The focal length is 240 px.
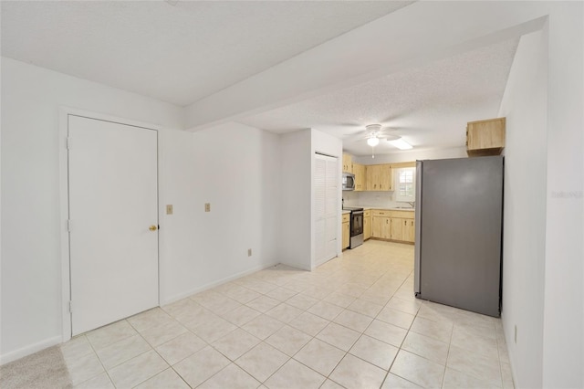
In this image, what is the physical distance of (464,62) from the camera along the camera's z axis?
201 centimetres

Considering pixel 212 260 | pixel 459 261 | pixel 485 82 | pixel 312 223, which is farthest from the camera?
pixel 312 223

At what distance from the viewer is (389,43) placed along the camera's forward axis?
4.85 feet

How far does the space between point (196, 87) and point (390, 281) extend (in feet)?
12.5

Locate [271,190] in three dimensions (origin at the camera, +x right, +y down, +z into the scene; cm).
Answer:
(-39, -8, 450)

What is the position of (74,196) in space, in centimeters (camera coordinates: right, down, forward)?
(-214, 2, 232)

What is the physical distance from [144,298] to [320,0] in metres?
3.40

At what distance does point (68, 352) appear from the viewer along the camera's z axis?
2109mm

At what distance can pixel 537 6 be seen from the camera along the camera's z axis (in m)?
1.08

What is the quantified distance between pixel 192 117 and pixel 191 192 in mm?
989

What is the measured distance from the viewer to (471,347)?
7.11 ft

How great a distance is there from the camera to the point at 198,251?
3340 millimetres

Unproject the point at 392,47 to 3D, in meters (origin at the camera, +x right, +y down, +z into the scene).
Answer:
(0.63, -0.91, 1.46)

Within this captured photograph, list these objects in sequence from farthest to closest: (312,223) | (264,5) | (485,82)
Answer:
1. (312,223)
2. (485,82)
3. (264,5)

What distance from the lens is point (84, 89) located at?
2.39 metres

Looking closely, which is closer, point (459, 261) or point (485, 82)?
point (485, 82)

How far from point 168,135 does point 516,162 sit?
3.57m

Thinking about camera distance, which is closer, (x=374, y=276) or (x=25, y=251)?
(x=25, y=251)

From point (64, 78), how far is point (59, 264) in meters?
1.78

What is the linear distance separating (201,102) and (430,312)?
3761 millimetres

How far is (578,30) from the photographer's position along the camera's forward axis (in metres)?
0.99

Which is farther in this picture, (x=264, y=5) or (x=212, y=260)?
(x=212, y=260)

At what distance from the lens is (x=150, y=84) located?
2.50m
